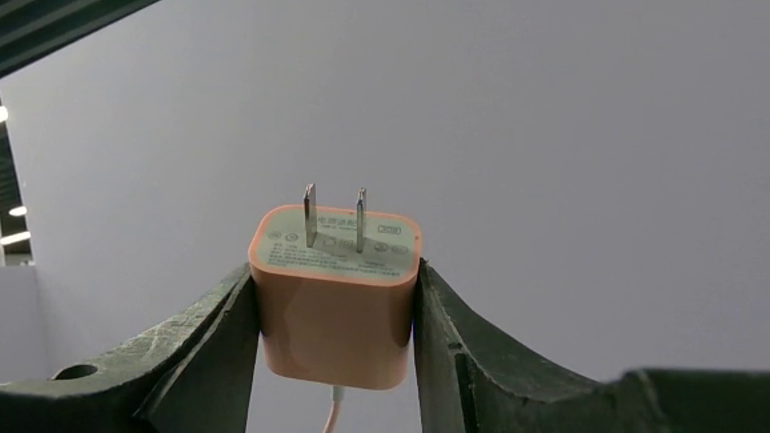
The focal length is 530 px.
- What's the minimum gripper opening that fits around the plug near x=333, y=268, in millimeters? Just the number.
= 38
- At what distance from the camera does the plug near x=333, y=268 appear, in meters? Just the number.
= 0.123
